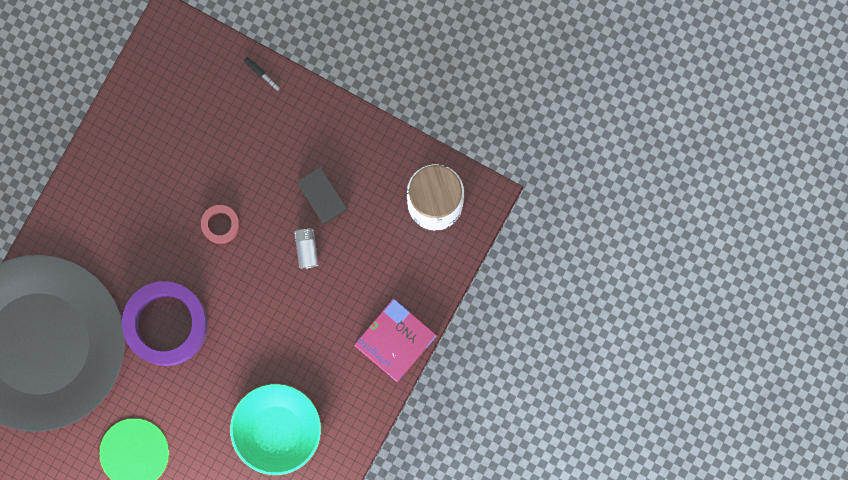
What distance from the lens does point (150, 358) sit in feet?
12.103

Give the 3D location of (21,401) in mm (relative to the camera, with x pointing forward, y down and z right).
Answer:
(3725, 215, -536)

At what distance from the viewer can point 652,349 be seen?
4346 mm

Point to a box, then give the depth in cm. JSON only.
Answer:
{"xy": [395, 340], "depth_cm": 371.2}

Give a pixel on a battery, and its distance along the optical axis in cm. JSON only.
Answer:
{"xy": [306, 248], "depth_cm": 372.3}

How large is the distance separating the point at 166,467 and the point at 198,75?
1.733 feet

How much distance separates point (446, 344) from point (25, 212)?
2.261 feet

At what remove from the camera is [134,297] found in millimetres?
3696

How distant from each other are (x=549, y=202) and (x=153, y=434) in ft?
2.975

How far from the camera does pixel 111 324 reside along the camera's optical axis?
372.4 centimetres

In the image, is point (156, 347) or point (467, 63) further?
point (467, 63)

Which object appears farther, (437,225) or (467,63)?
(467,63)

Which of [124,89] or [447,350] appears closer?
[124,89]

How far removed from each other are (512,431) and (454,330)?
181mm

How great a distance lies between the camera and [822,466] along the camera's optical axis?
432.9 cm

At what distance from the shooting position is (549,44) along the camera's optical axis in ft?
14.397

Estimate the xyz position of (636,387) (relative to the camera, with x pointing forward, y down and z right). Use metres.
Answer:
(4.340, 0.229, 0.330)

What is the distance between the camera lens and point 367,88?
4.383 meters

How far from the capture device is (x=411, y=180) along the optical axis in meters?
3.606
